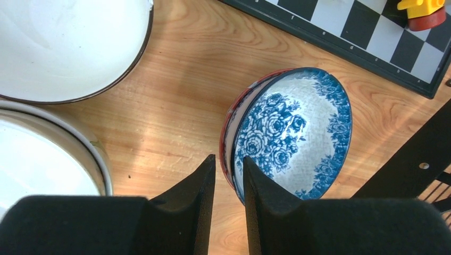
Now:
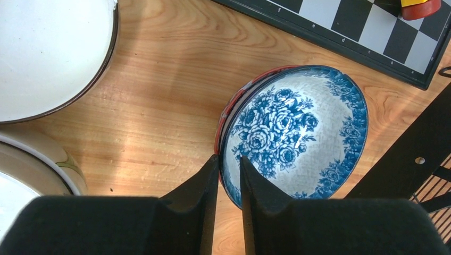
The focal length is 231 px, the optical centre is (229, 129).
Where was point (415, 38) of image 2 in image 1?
[421, 48]
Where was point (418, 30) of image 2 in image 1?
[425, 41]
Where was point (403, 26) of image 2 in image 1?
[409, 36]
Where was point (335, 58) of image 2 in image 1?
[344, 64]
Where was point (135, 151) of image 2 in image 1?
[153, 142]
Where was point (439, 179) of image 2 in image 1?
[440, 184]
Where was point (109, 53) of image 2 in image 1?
[142, 50]
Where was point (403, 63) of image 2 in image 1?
[410, 72]
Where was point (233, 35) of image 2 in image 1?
[248, 39]
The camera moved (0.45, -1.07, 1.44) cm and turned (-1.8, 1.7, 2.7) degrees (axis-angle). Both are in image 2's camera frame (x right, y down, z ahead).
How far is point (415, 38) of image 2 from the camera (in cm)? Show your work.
Same point in image 1: (421, 48)
Lens distortion: small
Without the rotation = (421, 48) rotated by (1.8, -1.7, -2.7) degrees = (408, 33)
Disparity in x = 408 - 415 = -7 px, too small to triangulate
Depth by eye ≈ 23.6 cm
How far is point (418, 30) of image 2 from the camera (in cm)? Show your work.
Same point in image 1: (425, 41)
Lens distortion: small
Without the rotation = (425, 41) rotated by (1.8, -1.7, -2.7) degrees = (411, 26)
Disparity in x = 411 - 418 = -7 px, too small to triangulate
Depth by eye ≈ 23.5 cm
